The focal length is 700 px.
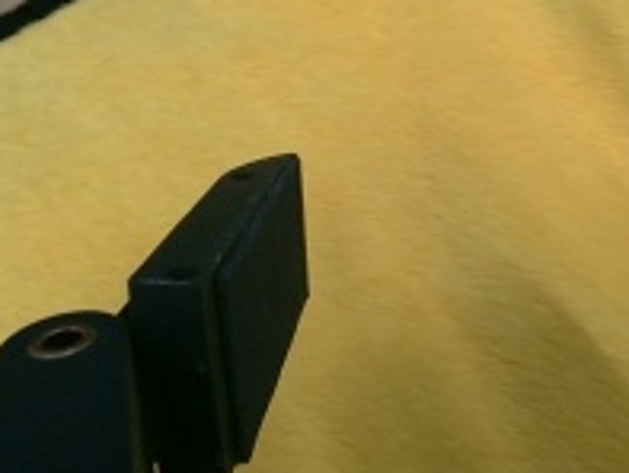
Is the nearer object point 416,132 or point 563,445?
point 563,445

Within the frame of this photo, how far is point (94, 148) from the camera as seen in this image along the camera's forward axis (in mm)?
162

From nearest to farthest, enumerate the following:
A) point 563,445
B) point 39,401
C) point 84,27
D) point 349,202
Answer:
point 39,401 < point 563,445 < point 349,202 < point 84,27

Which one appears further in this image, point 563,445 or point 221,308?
point 563,445

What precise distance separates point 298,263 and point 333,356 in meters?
0.035

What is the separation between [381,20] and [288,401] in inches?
3.82

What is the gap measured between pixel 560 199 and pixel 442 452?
0.191 ft

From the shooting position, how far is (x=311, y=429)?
12.8 centimetres

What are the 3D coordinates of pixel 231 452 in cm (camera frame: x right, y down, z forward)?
(-0.8, 2.3, 8.0)

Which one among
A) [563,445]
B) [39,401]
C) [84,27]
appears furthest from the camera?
[84,27]

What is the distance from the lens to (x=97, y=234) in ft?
0.494

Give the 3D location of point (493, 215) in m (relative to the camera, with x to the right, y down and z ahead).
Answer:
(0.038, -0.004, 0.143)

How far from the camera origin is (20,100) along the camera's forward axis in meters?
0.171

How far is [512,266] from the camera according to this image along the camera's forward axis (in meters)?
0.138

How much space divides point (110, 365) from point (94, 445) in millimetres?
10

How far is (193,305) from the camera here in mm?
72

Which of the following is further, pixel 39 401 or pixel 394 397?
pixel 394 397

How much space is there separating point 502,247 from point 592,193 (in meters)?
0.025

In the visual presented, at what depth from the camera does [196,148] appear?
159mm

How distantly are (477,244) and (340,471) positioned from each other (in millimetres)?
51

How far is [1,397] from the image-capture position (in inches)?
2.57

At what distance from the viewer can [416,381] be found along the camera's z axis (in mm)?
130

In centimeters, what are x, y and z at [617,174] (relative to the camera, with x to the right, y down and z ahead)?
(6.7, -1.4, 14.4)
